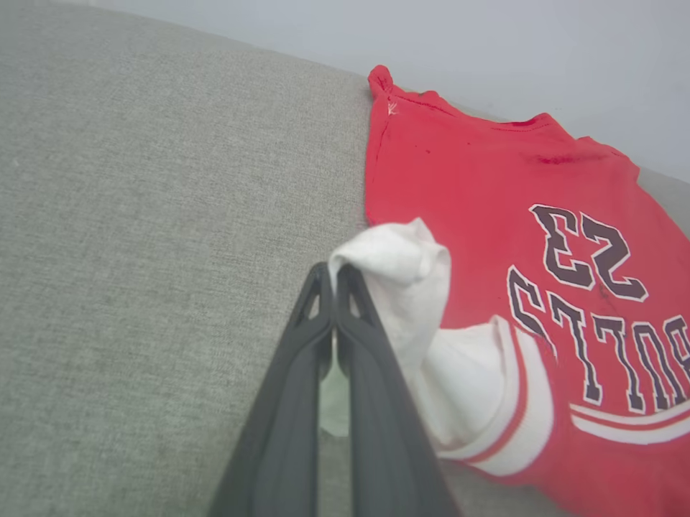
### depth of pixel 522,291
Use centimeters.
22.9 cm, roughly.

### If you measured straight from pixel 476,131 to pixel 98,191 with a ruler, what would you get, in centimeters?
Roughly 32.0 cm in a straight line.

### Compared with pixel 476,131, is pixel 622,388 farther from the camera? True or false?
False.

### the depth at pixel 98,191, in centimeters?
The camera is 19.5 cm from pixel 98,191.

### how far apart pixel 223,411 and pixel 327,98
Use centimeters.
Roughly 27.9 cm.

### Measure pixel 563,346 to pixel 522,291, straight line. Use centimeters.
Estimated: 4.0 cm.

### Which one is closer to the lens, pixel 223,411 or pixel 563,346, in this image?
The nearer one is pixel 223,411.

